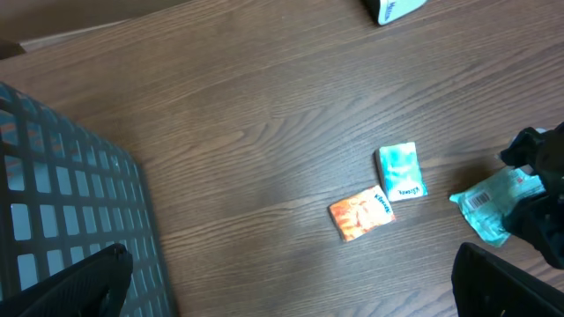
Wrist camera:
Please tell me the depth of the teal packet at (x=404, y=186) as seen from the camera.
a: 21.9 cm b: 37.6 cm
b
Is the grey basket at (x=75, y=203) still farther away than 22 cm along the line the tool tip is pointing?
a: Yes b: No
b
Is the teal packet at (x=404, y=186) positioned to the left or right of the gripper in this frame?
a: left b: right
b
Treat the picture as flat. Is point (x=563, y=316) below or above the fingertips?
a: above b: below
b
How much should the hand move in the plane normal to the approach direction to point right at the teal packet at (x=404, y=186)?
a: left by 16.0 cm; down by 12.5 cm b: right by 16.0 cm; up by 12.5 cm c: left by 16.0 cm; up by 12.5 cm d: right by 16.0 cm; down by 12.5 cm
d
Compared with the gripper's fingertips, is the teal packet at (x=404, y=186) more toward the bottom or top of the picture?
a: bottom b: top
b
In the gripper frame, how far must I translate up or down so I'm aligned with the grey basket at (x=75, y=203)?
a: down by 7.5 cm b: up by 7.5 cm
a
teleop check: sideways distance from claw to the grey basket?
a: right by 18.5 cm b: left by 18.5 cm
b
